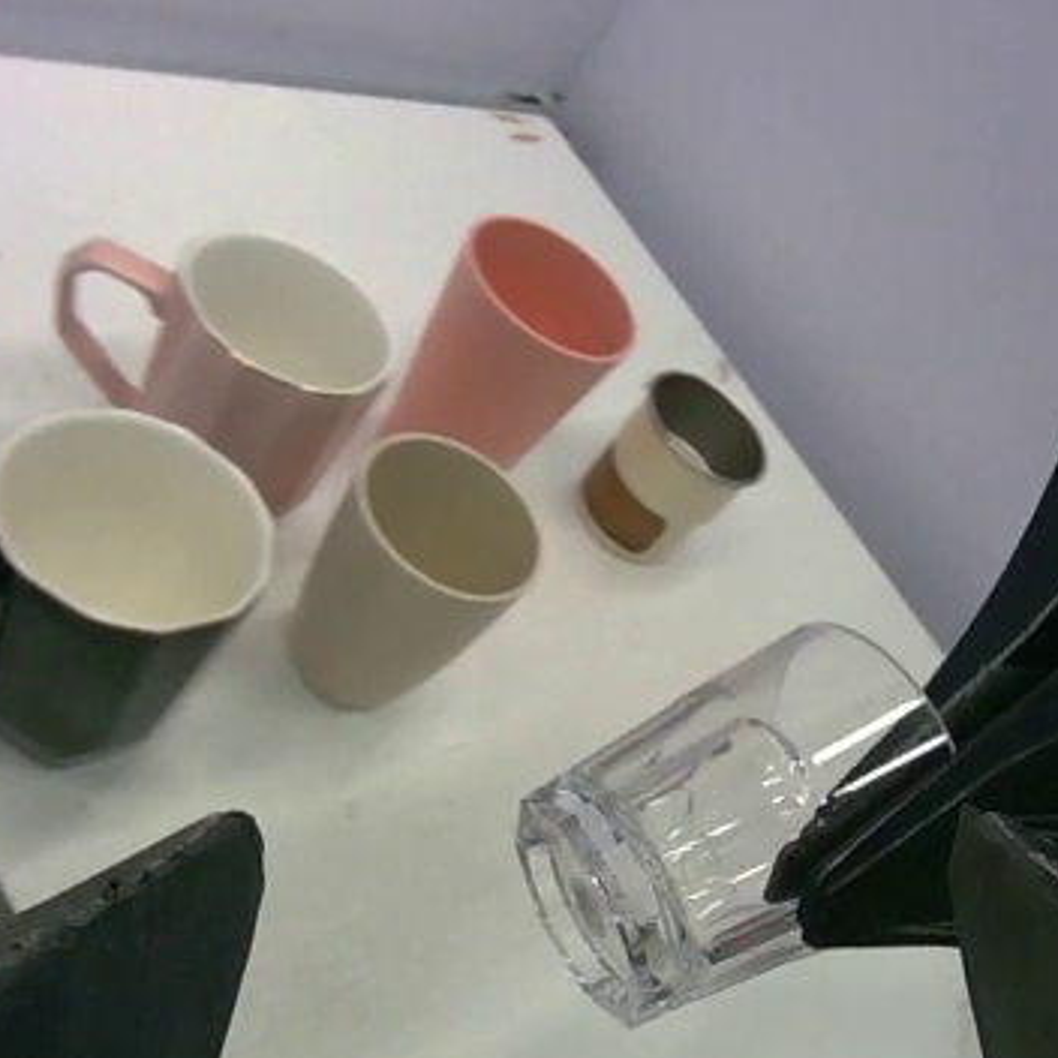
<question>Which image direction, left or right, takes a centred tool toward the black mug?
a: right b: left</question>
<answer>b</answer>
<question>On the horizontal interval spanning the centers of the black mug and the salmon tumbler, which end, right or left, is the black mug at?
a: right b: left</question>
<answer>b</answer>
